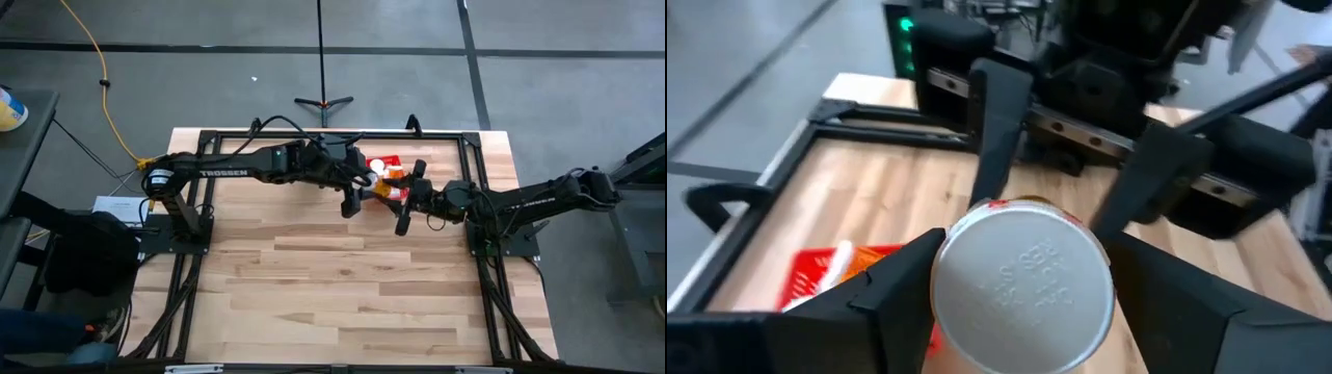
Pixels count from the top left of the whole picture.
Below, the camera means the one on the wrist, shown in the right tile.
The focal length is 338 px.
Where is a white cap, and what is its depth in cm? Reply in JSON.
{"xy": [1021, 280], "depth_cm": 8.0}
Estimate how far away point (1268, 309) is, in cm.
6.1
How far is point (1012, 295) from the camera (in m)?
0.081
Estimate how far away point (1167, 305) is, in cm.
7.6
